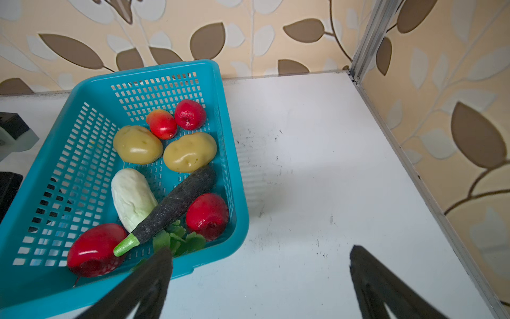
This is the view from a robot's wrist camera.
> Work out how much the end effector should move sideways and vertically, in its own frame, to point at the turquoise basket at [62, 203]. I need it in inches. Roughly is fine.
10 inches left, 3 inches down
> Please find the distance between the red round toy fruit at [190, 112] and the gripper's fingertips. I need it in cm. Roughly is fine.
32 centimeters
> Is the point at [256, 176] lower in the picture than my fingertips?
no
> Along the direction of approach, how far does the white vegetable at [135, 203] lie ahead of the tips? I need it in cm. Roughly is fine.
14 centimeters
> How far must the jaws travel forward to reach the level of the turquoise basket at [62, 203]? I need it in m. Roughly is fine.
0.13 meters
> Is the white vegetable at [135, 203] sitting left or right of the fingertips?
left
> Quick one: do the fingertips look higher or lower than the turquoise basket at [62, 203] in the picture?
lower
